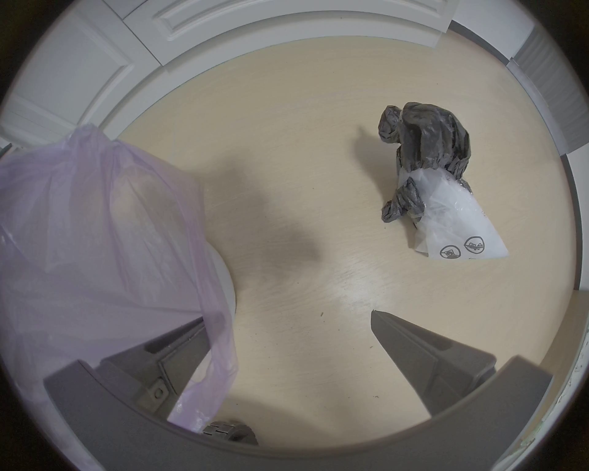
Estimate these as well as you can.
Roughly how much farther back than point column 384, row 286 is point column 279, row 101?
0.038 m
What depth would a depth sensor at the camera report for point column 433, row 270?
0.174 m
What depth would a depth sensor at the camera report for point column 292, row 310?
0.194 m
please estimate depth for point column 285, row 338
0.192 m
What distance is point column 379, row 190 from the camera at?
0.192 m
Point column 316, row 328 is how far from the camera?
0.189 m
